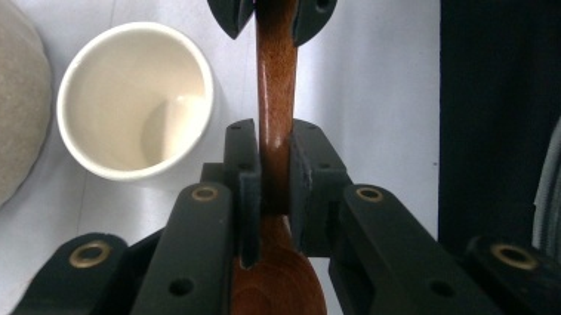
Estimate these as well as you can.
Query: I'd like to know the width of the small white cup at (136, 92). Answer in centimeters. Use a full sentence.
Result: The breadth of the small white cup at (136, 92) is about 6.3 cm.
